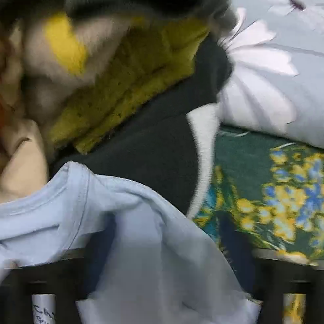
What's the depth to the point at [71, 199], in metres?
0.099
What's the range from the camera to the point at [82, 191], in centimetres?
10.0
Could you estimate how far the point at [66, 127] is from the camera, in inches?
5.0
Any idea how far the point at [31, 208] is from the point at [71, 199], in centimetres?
2.9
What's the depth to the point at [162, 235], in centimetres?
11.5
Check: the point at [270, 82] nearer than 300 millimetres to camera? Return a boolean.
True
